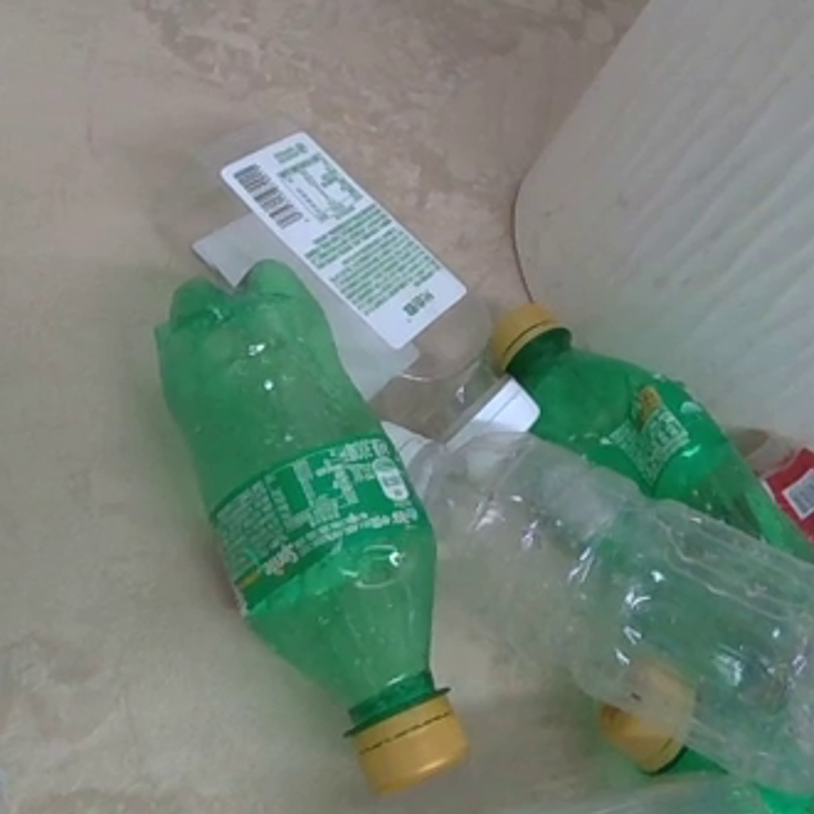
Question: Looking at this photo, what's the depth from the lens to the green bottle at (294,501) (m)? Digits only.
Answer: 0.269

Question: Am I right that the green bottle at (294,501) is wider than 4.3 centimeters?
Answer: yes

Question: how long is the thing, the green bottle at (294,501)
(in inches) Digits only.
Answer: 6.1

